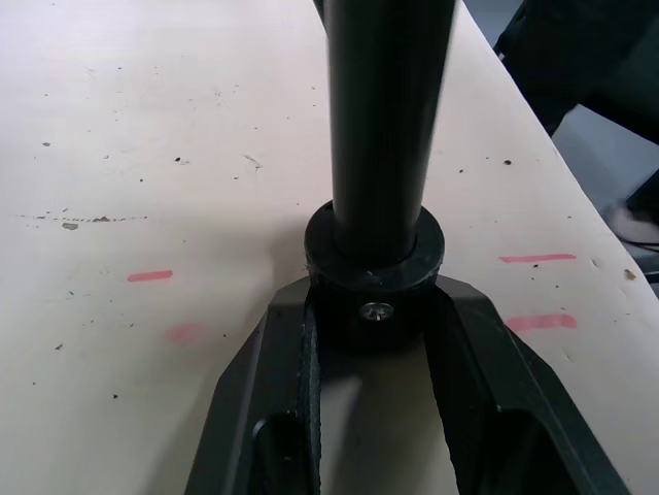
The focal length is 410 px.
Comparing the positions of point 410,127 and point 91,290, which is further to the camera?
point 91,290

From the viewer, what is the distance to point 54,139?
0.13 metres

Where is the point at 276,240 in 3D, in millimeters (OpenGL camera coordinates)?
(-13, 1, -108)

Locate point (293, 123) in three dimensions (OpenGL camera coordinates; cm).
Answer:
(-1.1, 4.1, -13.8)

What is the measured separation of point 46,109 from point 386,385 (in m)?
0.14

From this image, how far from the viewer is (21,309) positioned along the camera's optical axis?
93mm

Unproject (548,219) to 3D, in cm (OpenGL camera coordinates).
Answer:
(6.6, 0.8, -12.0)

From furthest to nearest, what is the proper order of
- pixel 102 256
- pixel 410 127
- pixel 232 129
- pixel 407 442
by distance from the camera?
1. pixel 232 129
2. pixel 102 256
3. pixel 407 442
4. pixel 410 127

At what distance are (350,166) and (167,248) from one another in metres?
0.06

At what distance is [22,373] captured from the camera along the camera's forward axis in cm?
8.4

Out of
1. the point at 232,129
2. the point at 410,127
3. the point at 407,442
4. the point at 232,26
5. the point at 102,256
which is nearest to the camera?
the point at 410,127

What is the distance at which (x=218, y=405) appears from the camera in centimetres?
6.1

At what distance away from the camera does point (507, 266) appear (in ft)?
0.35

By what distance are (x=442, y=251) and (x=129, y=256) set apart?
0.253 ft

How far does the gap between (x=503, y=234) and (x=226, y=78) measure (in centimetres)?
11.2

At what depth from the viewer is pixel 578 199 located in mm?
125

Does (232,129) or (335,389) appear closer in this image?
(335,389)

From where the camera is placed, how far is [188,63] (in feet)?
0.51

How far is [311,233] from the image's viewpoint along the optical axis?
0.08 meters

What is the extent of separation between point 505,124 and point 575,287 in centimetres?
6.8

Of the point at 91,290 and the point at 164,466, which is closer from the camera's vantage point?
the point at 164,466

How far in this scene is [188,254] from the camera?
4.08 inches

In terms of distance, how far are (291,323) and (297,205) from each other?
0.05m
